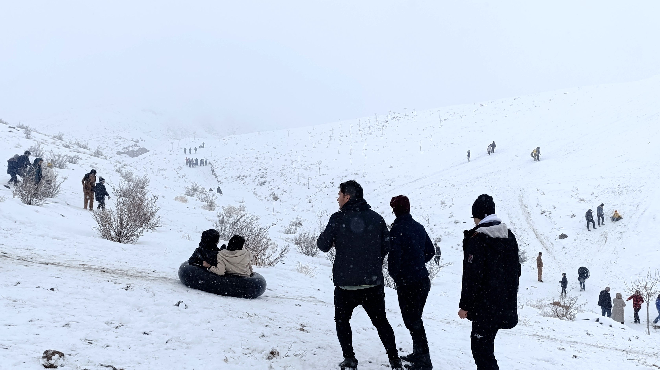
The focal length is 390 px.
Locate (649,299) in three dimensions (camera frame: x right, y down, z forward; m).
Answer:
(11.11, 4.00, 13.90)

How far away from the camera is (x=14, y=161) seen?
50.2 ft

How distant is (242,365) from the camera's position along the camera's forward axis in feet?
11.9

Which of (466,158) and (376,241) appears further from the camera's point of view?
(466,158)

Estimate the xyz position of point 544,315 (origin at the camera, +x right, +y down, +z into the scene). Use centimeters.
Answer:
(602, 368, 1114)

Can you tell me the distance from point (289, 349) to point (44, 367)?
220 centimetres

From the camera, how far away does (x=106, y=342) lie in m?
3.51

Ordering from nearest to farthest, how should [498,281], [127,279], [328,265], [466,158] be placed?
[498,281]
[127,279]
[328,265]
[466,158]

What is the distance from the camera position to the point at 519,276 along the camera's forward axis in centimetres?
374

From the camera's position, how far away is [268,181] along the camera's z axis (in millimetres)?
41612

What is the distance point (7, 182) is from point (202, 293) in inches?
569

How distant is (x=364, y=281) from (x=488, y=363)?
1379 millimetres

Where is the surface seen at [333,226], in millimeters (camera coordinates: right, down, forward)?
(33, 416, 3906)

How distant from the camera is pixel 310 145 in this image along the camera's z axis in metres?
52.3

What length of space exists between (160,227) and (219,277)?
884cm

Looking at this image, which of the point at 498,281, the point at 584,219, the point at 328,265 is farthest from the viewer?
the point at 584,219

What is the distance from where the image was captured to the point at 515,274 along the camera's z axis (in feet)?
12.1

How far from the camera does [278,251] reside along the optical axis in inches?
541

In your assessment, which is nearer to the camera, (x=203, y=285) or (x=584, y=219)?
(x=203, y=285)

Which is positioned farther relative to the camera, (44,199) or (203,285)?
(44,199)

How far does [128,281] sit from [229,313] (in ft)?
5.67

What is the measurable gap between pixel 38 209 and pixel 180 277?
7812 millimetres

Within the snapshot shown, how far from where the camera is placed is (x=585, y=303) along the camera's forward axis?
1535 centimetres
